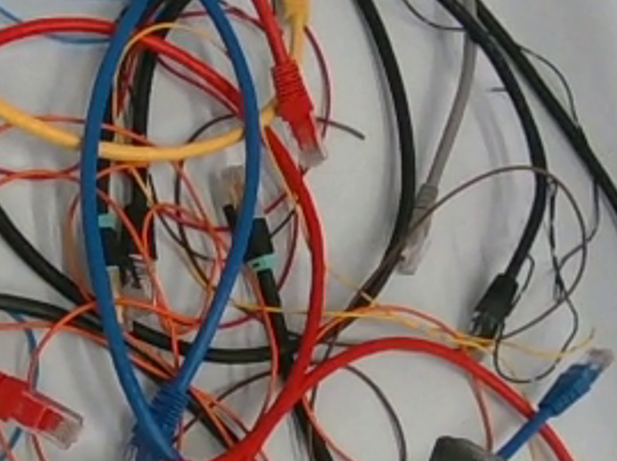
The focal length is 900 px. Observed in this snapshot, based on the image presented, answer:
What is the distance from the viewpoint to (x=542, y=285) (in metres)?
0.468

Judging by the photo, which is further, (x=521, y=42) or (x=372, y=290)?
(x=521, y=42)

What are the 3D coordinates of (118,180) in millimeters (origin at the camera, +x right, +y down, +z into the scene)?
(-75, -20, 352)

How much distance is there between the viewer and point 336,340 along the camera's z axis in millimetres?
388

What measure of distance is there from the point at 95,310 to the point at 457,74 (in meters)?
0.244

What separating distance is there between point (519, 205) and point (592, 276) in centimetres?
5.7

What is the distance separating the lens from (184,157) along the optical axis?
1.151 ft

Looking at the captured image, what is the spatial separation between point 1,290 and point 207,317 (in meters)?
0.077

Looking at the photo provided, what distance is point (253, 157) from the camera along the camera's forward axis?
0.361 meters

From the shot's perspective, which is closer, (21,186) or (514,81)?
(21,186)

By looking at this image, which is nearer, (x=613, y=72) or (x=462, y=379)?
(x=462, y=379)

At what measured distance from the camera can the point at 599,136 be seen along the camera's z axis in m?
0.529

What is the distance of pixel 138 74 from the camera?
1.215 ft

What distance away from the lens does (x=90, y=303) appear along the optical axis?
319 millimetres

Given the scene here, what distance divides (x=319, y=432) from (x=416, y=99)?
0.183 m

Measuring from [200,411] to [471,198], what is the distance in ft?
0.630

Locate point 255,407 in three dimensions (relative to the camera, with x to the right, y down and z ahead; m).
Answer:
(-0.021, 0.070, 0.354)

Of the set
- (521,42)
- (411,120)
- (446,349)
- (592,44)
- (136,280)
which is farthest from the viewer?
(592,44)

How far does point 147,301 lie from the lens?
0.338 meters

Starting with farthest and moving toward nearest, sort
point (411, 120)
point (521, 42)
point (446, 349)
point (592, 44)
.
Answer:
point (592, 44) → point (521, 42) → point (411, 120) → point (446, 349)

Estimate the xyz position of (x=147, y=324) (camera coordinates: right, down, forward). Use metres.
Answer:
(-0.062, 0.036, 0.340)

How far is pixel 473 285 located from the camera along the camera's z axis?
44.4 cm

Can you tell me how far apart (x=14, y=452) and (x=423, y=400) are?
0.187 meters
